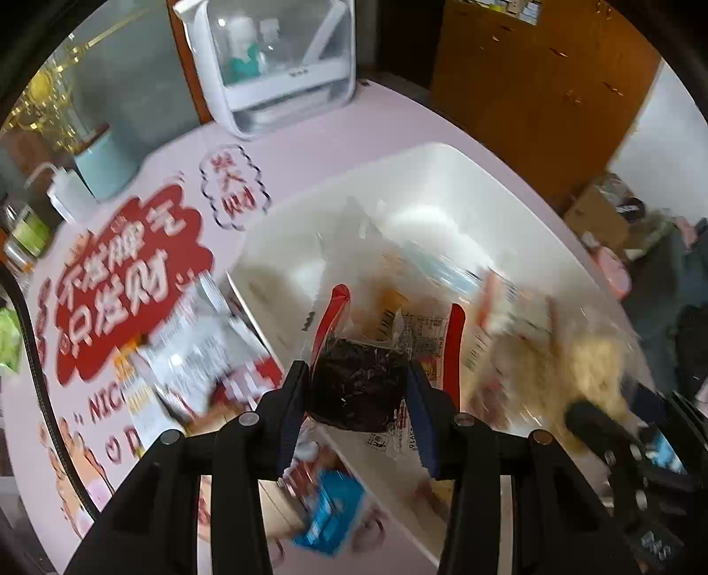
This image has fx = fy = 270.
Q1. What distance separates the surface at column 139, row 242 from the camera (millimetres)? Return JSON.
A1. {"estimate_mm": 289}

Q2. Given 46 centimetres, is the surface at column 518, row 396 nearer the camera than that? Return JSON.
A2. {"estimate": true}

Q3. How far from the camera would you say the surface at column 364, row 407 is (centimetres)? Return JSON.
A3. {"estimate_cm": 9.9}

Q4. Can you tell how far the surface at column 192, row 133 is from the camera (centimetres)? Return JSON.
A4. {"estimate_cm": 40.8}

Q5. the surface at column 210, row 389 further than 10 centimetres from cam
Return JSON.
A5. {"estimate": true}

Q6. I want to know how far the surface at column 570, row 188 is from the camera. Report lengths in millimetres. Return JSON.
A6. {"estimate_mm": 1097}

